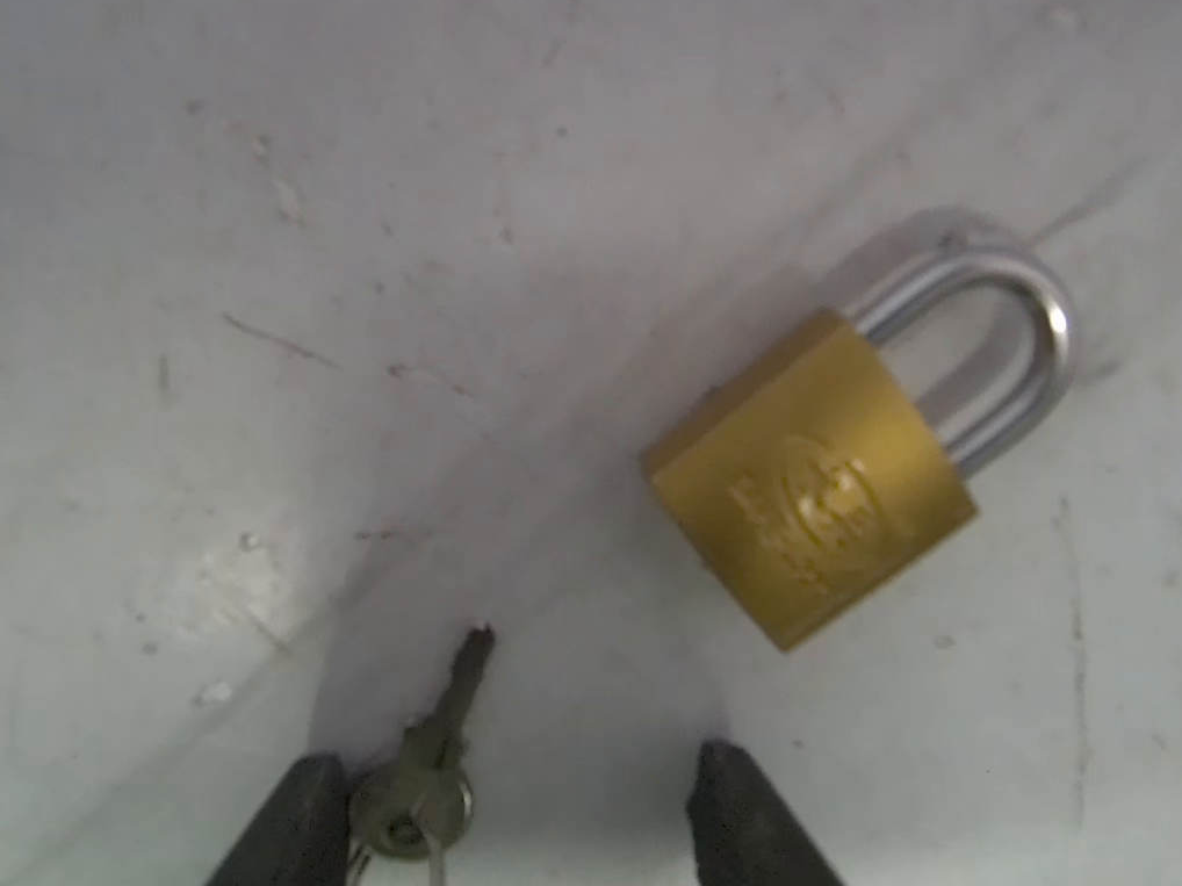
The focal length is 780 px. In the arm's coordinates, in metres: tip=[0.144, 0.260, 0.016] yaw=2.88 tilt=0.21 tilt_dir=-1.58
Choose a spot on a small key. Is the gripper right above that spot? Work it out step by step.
Small key: at (439, 757)
Where the gripper would land: (509, 771)
Gap right in the picture ≈ -0.008 m
Gap up in the picture ≈ 0.003 m
Picture right, in the arm's axes = (cos(yaw), sin(yaw)) = (cos(2.88), sin(2.88)) = (-0.966, 0.259)
Picture up, in the arm's axes = (-sin(yaw), cos(yaw)) = (-0.259, -0.966)
Move = gap right × picture right + gap up × picture up = -0.008 × (-0.966, 0.259) + 0.003 × (-0.259, -0.966) = (0.007, -0.005) m
Goal = tip + move = (0.144, 0.260) + (0.007, -0.005) = (0.151, 0.255) m
Distance to move = √(0.007² + (-0.005)²) = 0.009 m
Lined up (within 0.02 m)? 0.009 < 0.02, so yes
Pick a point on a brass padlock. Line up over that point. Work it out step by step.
Brass padlock: at (816, 478)
Where the gripper would land: (509, 771)
Gap right in the picture ≈ 0.030 m
Gap up in the picture ≈ 0.042 m
Picture right, in the arm's axes = (cos(yaw), sin(yaw)) = (cos(2.88), sin(2.88)) = (-0.966, 0.259)
Picture up, in the arm's axes = (-sin(yaw), cos(yaw)) = (-0.259, -0.966)
Move = gap right × picture right + gap up × picture up = 0.030 × (-0.966, 0.259) + 0.042 × (-0.259, -0.966) = (-0.040, -0.033) m
Goal = tip + move = (0.144, 0.260) + (-0.040, -0.033) = (0.104, 0.227) m
Distance to move = √((-0.040)² + (-0.033)²) = 0.052 m
Lined up already (within 0.02 m)? 0.052 ≥ 0.02, so no
